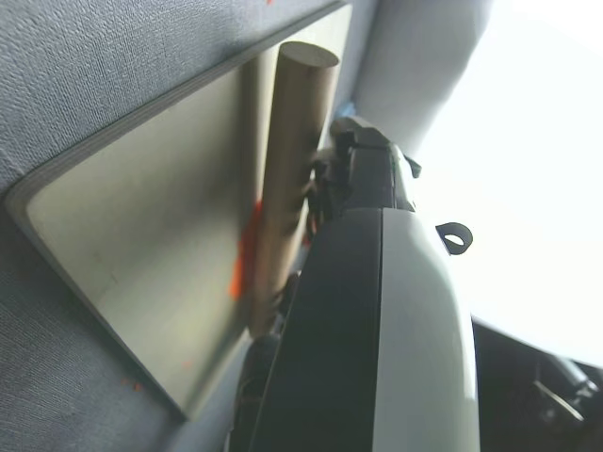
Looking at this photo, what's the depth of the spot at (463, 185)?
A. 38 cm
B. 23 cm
A
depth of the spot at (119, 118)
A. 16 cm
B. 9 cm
B
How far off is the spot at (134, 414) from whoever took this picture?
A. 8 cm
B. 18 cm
B
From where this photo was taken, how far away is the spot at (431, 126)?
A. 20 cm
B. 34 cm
B
